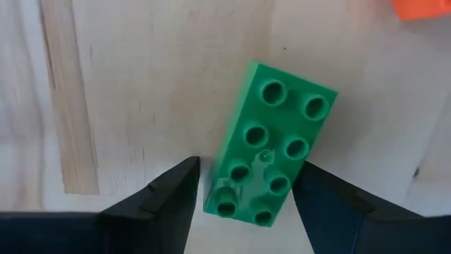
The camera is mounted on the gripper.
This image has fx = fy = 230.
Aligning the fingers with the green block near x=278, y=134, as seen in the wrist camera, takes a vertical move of three centimetres up.
